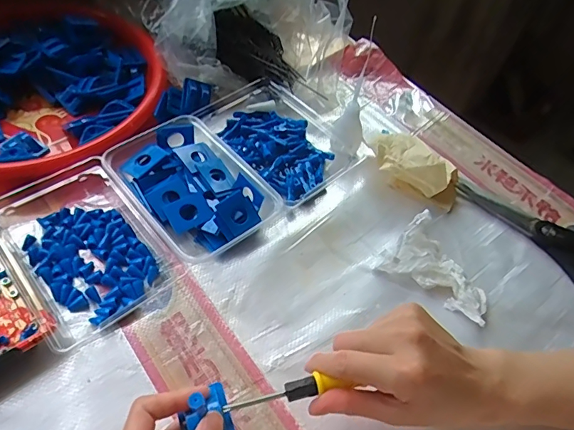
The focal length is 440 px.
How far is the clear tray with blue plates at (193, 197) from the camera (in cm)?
44.5
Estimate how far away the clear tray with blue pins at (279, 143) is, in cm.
50.8
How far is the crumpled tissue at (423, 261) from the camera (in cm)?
40.4
